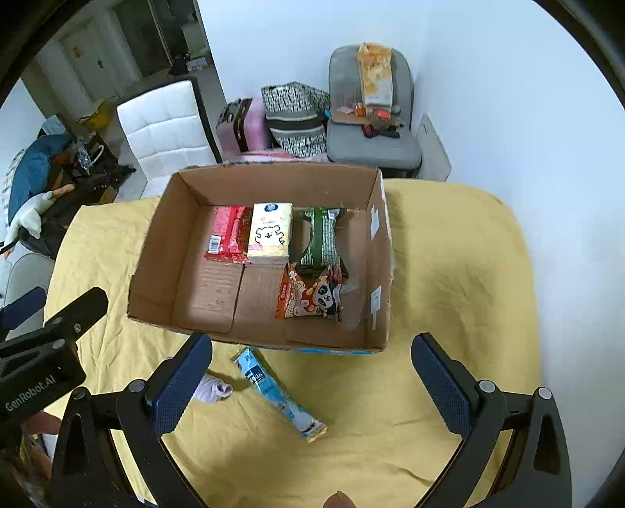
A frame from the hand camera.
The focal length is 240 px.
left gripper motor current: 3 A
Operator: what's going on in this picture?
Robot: a robot's grippers are positioned around a cloth-covered surface with an open container of snack packets on it, with chairs and bags in the background.
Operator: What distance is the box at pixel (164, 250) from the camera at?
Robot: approx. 33.3 centimeters
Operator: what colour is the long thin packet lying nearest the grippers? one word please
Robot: blue
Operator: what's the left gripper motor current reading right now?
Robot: it's 3 A
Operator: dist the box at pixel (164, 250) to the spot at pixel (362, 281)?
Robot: approx. 31.6 centimeters
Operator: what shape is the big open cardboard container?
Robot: it's roughly rectangular.
